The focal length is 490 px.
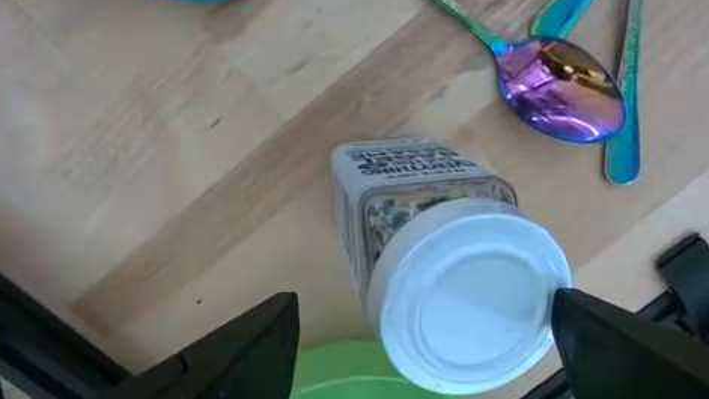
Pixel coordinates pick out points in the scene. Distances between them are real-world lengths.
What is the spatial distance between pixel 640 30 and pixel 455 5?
0.269 feet

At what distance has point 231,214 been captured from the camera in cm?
20.7

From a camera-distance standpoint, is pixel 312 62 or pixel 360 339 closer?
pixel 312 62

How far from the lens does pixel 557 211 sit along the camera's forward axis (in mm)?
222

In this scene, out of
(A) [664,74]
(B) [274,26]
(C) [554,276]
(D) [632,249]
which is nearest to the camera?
(C) [554,276]

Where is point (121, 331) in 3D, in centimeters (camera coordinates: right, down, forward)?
(-10.3, 5.9, 21.8)

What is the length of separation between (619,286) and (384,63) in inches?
6.42

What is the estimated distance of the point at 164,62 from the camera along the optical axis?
186 millimetres

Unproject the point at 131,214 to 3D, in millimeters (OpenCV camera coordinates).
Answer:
(-90, 6, 202)

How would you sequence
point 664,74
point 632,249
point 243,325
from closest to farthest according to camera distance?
point 243,325 < point 664,74 < point 632,249

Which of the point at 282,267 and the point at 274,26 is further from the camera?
the point at 282,267

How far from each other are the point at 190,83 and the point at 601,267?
0.205 metres

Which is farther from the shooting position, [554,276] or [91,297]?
[91,297]

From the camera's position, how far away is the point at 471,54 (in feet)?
0.644

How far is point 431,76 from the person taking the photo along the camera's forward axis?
0.648 feet

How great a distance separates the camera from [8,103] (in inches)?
7.27

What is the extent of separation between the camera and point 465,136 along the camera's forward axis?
0.679 ft

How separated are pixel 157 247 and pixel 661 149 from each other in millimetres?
229

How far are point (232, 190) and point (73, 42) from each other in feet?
0.251

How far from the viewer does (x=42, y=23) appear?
7.01 inches

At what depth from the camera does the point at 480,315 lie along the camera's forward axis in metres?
0.107

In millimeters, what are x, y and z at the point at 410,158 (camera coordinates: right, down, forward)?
(18, -13, 157)
